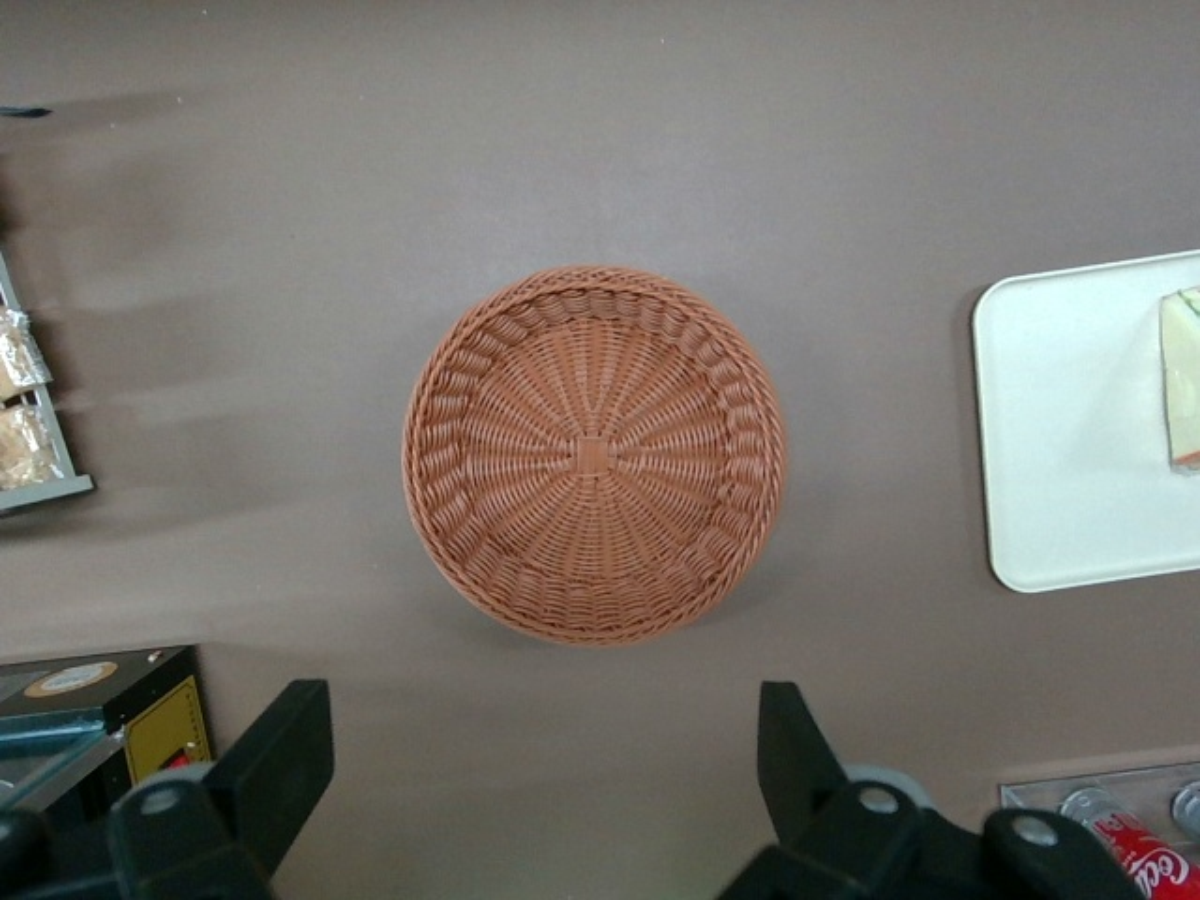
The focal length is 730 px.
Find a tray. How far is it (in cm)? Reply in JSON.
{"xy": [1069, 432], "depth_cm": 60.8}
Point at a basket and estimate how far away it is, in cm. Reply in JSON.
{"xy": [595, 456], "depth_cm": 60.1}
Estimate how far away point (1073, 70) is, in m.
0.573
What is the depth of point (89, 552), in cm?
62.3
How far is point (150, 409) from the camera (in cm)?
60.8
